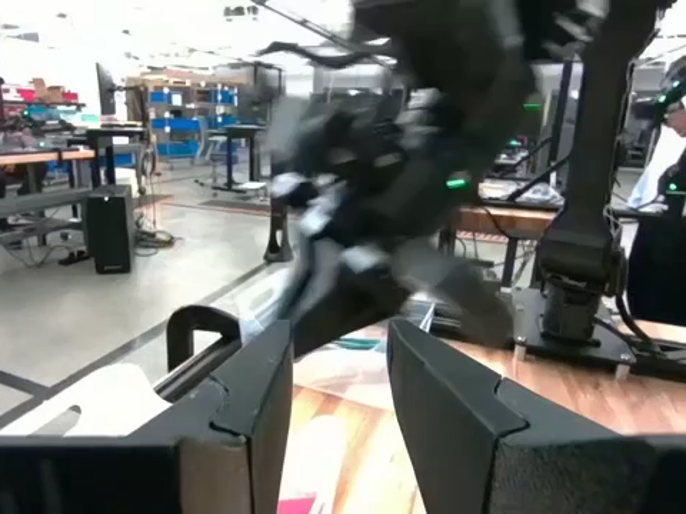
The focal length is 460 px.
Prompt: Would you say point [146, 319] lies more than 600cm from where the camera is? Answer in JSON.
Response: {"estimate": false}

Prompt: Looking from the camera, how much further away is point [55, 324] than point [640, 233] in centimeters? Answer in JSON.
Response: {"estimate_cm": 86}

Prompt: distance point [146, 319] and point [55, 324]
In centimeters, please. Answer in JSON.
Response: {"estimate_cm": 49}

Prompt: What distance separates point [65, 230] from point [247, 159] in centimeters? Answer in JSON.
Response: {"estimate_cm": 291}

Prompt: Could you estimate how much farther point [65, 230] is from the camera than point [499, 137] in centimeters? Answer in JSON.
Response: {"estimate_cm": 365}

Prompt: Estimate depth: point [235, 153]. In centimeters, please. Answer in JSON.
Response: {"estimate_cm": 624}

Prompt: In the actual world, point [235, 153] is how far from point [640, 233] in centimeters? Answer in JSON.
Response: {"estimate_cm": 544}

